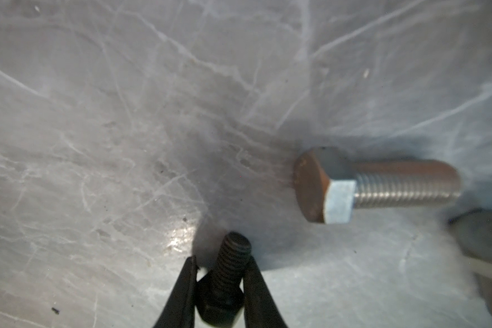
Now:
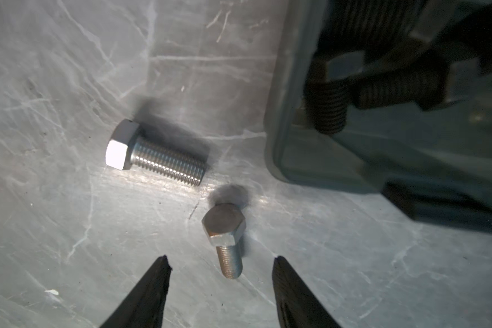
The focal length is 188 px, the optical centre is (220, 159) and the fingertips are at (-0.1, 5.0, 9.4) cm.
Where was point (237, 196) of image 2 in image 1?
[487, 193]
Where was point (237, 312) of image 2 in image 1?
out of view
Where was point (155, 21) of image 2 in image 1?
[309, 3]
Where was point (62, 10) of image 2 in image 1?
[186, 58]
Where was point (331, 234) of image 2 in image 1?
out of view
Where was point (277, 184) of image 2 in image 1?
out of view
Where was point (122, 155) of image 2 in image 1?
[347, 199]
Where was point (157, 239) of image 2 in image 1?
[358, 306]
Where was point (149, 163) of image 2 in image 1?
[378, 197]
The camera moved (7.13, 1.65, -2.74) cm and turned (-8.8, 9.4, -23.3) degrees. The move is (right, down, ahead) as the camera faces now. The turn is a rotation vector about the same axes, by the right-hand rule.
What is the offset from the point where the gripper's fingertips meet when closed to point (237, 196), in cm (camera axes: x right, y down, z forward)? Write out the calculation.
In image 1: (487, 193)
Lens distortion: small
Corrected for the turn = (487, 193) rotated by (8.8, -9.4, 23.3) degrees = (381, 237)
Shift in x = 381 − 237 = 144 px
Pixels from centre = 381 − 220 = 161 px
Depth = (focal length × move right − pixels from centre × move ahead) / shift = (188 × 7.13 − 161 × (-2.74)) / 144 = (1340.44 − (-441.14)) / 144 = 1781.58 / 144 = 12.4 cm
Right of the camera = (x − centre x) × depth / focal length = (237 − 220) × 12.4 / 188 = 1.1 cm
Down from the camera = (y − centre y) × depth / focal length = (196 − 159) × 12.4 / 188 = 2.4 cm
From the fingertips = (right, down, depth) − fingertips = (1.1, 2.4, 12.4) − (-0.1, 5.0, 9.4) = (1.2, -2.6, 3.0) cm
Between the fingers? no
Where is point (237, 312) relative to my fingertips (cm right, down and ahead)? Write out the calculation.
In image 1: out of view, so can't triangulate
Depth ≈ 16.7 cm
Right of the camera ≈ 1.5 cm
Down from the camera ≈ 12.8 cm
From the fingertips = (right, down, depth) − fingertips = (1.5, 12.8, 16.7) − (-0.1, 5.0, 9.4) = (1.6, 7.8, 7.3) cm
Between the fingers? no
